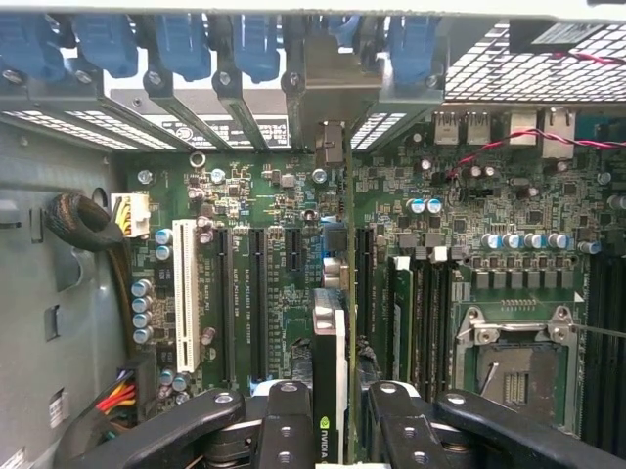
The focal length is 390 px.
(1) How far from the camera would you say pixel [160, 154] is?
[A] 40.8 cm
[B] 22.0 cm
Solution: B
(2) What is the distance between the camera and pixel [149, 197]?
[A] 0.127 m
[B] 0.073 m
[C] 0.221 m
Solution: C
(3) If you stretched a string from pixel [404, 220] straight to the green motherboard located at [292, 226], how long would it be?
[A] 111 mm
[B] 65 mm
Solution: B
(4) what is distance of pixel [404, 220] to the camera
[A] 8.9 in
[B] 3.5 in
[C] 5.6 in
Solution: A
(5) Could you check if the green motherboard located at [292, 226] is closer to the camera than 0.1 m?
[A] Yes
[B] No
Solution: B
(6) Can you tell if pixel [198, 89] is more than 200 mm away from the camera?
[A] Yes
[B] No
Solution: B
